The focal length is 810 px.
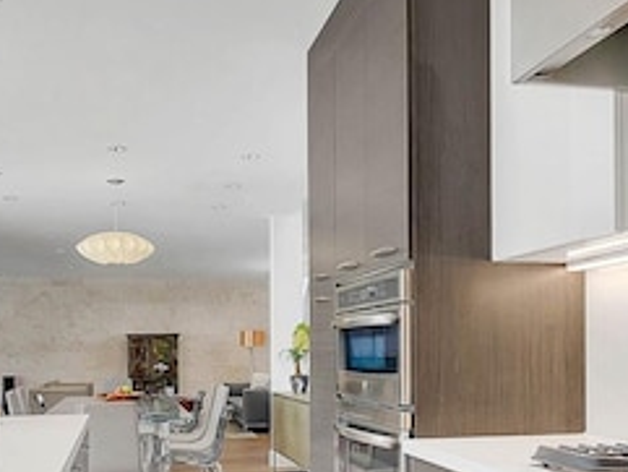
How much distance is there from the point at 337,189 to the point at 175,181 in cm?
369

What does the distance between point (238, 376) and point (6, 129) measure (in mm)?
10957

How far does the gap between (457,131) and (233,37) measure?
5.03ft

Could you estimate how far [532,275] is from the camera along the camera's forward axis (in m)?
2.56

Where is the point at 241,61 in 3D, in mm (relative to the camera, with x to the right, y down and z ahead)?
(-357, -830, 4043)

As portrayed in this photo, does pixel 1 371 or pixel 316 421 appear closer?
pixel 316 421

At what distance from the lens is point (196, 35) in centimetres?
373

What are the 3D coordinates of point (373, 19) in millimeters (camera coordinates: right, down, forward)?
(203, -730, 2890)

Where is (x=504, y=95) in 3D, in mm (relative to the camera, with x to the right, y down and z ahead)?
(569, -412, 2515)

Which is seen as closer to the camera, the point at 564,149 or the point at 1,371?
the point at 564,149

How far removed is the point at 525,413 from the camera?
8.16 feet

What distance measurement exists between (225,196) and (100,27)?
12.6 feet

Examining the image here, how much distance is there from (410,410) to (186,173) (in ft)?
14.3

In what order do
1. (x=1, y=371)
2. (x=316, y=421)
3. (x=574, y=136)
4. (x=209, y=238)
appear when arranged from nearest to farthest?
(x=574, y=136) < (x=316, y=421) < (x=209, y=238) < (x=1, y=371)

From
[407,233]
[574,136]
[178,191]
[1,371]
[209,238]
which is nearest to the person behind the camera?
[574,136]

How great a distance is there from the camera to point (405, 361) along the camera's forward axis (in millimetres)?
2435

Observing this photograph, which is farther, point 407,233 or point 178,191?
point 178,191

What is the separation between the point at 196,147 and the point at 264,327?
34.9 ft

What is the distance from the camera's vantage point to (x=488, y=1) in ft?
8.68

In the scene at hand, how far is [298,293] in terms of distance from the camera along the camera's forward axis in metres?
7.89

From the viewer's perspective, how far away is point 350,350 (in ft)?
9.85

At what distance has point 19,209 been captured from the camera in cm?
793

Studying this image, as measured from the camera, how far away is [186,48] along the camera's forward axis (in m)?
3.88
